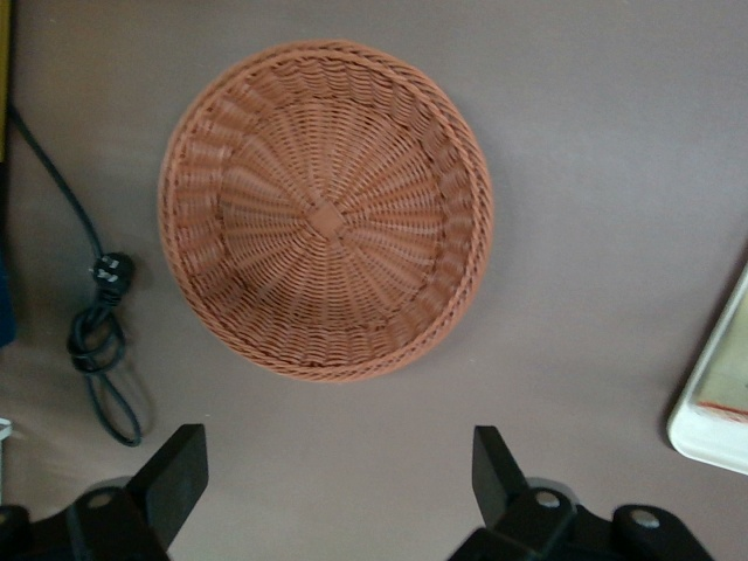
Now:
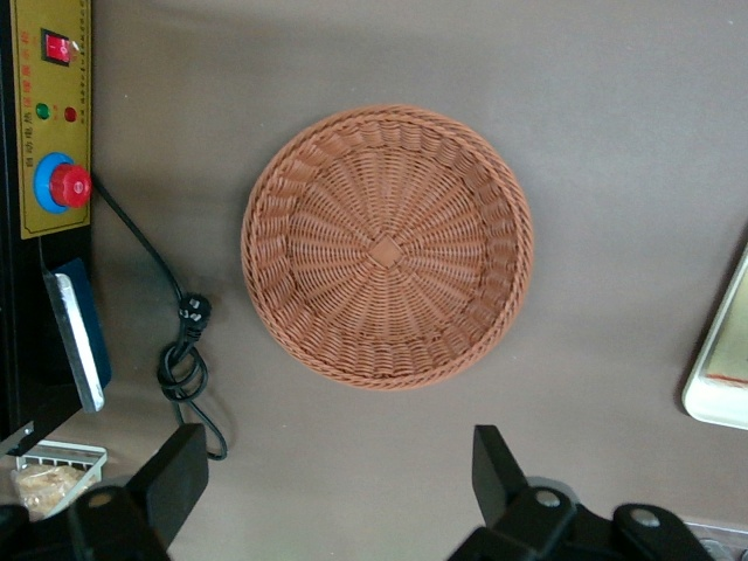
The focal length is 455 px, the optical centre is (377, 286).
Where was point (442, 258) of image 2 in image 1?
[391, 234]
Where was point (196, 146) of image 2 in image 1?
[127, 84]
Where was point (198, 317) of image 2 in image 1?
[113, 278]
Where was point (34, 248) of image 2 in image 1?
out of view
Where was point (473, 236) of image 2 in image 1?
[429, 211]
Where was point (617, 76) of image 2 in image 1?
[610, 35]
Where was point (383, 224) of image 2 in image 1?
[325, 188]
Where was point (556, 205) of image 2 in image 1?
[530, 183]
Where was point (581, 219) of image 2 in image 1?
[558, 202]
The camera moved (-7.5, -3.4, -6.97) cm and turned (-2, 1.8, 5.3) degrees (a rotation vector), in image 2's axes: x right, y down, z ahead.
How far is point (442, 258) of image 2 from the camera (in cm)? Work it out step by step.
In image 1: (391, 234)
Lens distortion: small
Without the rotation = (391, 234) rotated by (2, -1.8, -5.3) degrees = (371, 217)
Parallax in x = 371 - 442 = -71 px
Pixels from centre = 371 - 377 = -6 px
Depth = (focal length · move right - pixels from centre · move ahead) / parallax = (455 · (-7.5) - (-6) · (-6.97)) / (-71) = (-3412.5 - 41.82) / (-71) = -3454.32 / (-71) = 48.7 cm
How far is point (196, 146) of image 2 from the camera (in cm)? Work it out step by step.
In image 1: (127, 84)
Lens distortion: small
Without the rotation = (127, 84) rotated by (2, -1.8, -5.3) degrees = (85, 86)
Parallax in x = 85 - 196 = -111 px
Pixels from centre = 85 - 377 = -292 px
Depth = (focal length · move right - pixels from centre · move ahead) / parallax = (455 · (-7.5) - (-292) · (-6.97)) / (-111) = (-3412.5 - 2035.24) / (-111) = -5447.74 / (-111) = 49.1 cm
